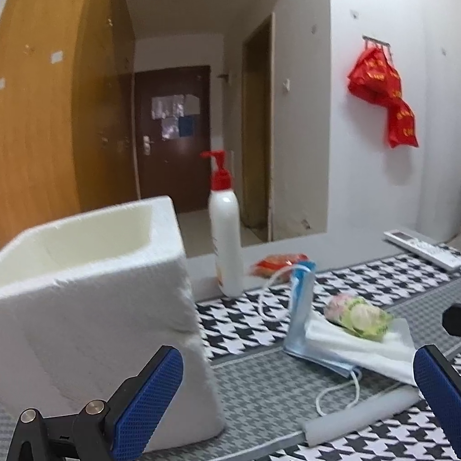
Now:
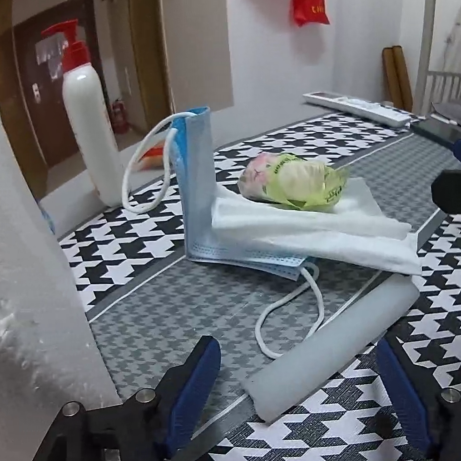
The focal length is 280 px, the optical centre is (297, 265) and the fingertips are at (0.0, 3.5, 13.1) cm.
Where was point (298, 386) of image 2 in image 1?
[332, 432]
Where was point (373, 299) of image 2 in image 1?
[389, 397]
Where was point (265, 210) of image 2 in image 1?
[338, 333]
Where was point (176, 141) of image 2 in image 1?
[296, 287]
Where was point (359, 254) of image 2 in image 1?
[387, 369]
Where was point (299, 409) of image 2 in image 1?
[328, 444]
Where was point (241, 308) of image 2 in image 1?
[310, 386]
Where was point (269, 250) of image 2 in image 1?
[334, 357]
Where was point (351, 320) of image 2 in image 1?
[372, 406]
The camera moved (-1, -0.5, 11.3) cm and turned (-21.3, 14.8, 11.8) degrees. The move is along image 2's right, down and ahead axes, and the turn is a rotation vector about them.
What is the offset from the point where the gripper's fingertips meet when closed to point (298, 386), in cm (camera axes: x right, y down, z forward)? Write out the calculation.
Same point in image 1: (332, 432)
Lens distortion: too large to triangulate
Depth ~ 11.8 cm
Right of the camera ~ 0.1 cm
Down from the camera ~ 5.4 cm
From the fingertips = (right, down, depth) - fingertips = (0.1, 5.4, 11.8) - (0.0, 3.5, 13.1) = (0.1, 1.9, -1.3) cm
Would closing now pinch that exact spot? maybe
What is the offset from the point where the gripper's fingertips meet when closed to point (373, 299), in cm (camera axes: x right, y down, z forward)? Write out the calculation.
Same point in image 1: (389, 397)
Lens distortion: too large to triangulate
Depth ~ 14.6 cm
Right of the camera = (x - centre x) * depth / focal length = (373 - 297) * 14.6 / 280 = 4.0 cm
Down from the camera = (y - centre y) * depth / focal length = (299 - 265) * 14.6 / 280 = 1.8 cm
From the fingertips = (right, down, depth) - fingertips = (4.0, 1.8, 14.6) - (0.0, 3.5, 13.1) = (4.0, -1.7, 1.5) cm
Would closing now pinch that exact spot? no
